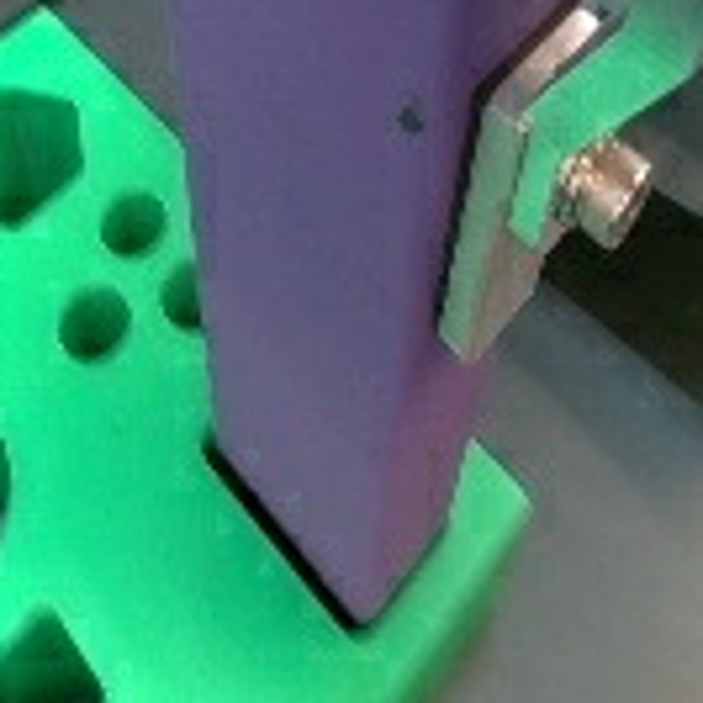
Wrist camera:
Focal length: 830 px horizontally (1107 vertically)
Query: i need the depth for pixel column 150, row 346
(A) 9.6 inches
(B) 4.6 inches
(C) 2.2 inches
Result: (A) 9.6 inches
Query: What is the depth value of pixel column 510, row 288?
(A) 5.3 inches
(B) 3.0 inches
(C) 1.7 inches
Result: (A) 5.3 inches
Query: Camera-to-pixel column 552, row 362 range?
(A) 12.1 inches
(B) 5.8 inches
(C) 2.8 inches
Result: (A) 12.1 inches
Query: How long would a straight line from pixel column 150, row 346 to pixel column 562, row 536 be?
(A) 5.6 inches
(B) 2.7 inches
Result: (A) 5.6 inches
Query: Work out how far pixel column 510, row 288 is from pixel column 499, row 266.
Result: 0.3 inches
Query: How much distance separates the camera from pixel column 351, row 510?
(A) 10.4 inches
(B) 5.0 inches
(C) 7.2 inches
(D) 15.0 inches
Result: (C) 7.2 inches
